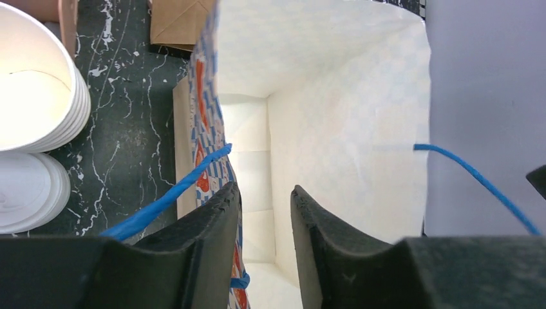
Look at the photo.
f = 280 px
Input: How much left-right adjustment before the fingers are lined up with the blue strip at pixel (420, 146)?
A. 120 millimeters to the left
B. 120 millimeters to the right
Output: B
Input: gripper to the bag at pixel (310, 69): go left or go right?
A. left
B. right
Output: B
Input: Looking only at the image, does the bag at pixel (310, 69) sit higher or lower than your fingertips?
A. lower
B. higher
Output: B
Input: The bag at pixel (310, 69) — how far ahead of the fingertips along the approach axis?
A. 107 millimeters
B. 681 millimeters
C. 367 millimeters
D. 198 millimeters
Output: D
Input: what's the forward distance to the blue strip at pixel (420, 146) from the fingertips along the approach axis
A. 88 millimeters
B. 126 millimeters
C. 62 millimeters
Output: C
